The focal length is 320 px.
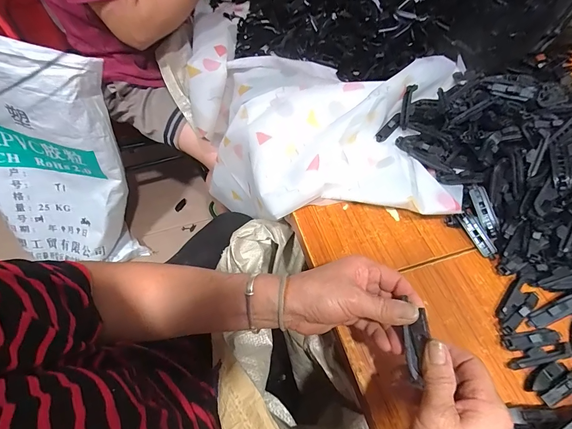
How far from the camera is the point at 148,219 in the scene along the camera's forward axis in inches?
42.95

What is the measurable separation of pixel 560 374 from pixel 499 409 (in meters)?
0.18

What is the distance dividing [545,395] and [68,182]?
1010mm

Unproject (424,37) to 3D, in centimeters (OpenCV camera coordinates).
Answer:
(27.0, -34.3, 62.1)

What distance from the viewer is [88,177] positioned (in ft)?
2.66

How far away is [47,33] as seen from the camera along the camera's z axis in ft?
2.74

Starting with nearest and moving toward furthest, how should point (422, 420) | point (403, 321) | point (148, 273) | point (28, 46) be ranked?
point (422, 420) → point (403, 321) → point (148, 273) → point (28, 46)

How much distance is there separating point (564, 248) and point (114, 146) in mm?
848

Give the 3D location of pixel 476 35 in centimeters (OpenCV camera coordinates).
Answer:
(38.1, -35.9, 64.2)

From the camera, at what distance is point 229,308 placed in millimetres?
309

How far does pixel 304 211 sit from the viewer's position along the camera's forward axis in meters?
0.46

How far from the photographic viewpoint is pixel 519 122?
46.1cm

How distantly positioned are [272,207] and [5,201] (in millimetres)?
806

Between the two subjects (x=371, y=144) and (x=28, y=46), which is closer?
(x=371, y=144)

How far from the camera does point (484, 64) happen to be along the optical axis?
63.1cm

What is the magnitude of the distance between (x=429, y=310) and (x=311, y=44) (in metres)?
0.53

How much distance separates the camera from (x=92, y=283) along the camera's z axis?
0.31 m

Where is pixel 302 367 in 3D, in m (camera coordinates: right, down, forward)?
(0.028, 0.272, 0.563)

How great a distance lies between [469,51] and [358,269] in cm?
57.4

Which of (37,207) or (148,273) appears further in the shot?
(37,207)

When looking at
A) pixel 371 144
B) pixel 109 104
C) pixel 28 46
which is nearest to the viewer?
pixel 371 144

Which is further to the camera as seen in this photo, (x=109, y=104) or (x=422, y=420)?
(x=109, y=104)

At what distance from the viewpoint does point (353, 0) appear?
2.146ft
